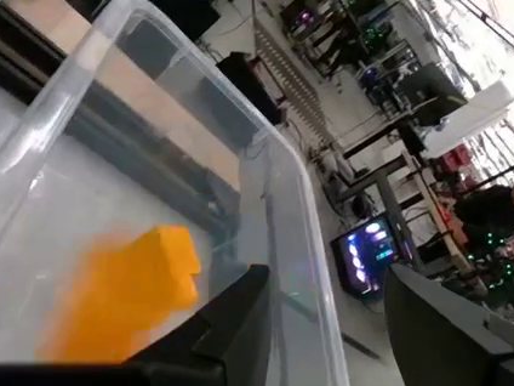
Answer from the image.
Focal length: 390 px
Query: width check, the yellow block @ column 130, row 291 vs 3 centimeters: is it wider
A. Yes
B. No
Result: A
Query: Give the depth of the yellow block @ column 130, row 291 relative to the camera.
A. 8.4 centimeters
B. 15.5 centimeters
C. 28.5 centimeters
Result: C
